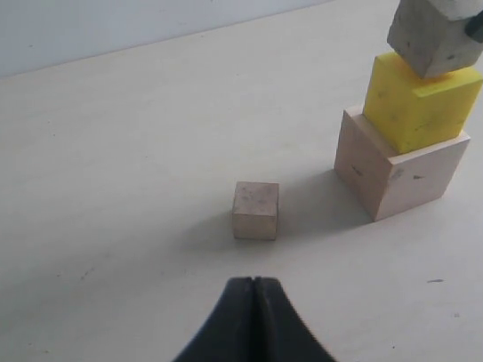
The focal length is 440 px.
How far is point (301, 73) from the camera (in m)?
0.586
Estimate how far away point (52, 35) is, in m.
0.583
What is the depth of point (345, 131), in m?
0.421
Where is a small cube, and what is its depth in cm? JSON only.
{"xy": [427, 35], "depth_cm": 30.3}
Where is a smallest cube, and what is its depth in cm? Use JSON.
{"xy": [255, 205], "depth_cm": 39.0}
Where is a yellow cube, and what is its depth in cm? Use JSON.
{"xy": [415, 111], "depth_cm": 33.5}
